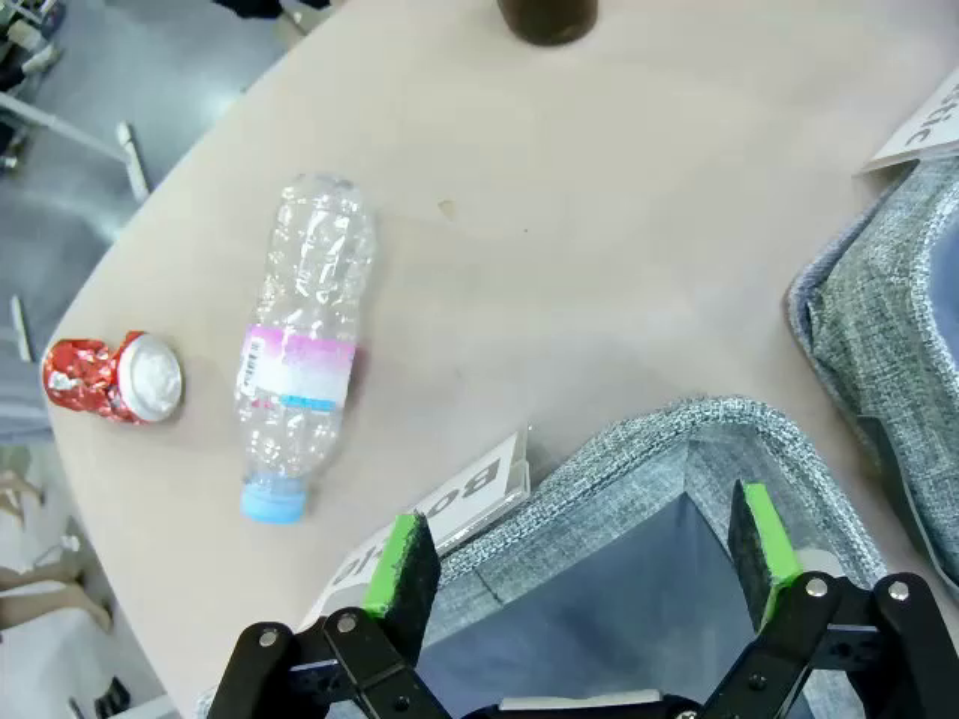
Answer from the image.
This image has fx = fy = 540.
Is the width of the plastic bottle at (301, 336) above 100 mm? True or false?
false
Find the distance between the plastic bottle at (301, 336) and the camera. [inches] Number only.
9.3
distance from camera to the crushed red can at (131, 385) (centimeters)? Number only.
27.8
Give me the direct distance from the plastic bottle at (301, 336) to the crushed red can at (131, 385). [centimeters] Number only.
13.6
